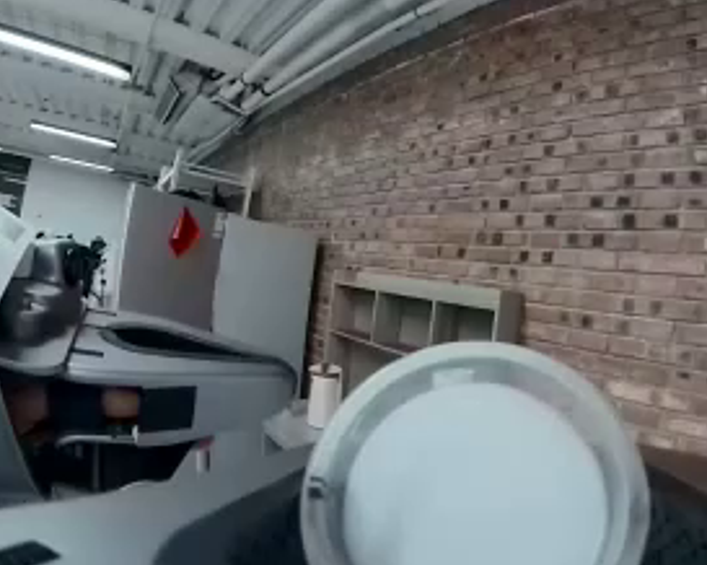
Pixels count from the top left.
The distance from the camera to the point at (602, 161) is 36.7 in.
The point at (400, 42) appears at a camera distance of 74.1 in.
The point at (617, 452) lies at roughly 2.5 in from the camera.
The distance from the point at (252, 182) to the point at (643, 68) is 113.8 in.
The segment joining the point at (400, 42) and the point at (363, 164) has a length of 27.4 in.
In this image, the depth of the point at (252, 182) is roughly 126.2 in.
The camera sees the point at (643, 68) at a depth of 32.3 in.
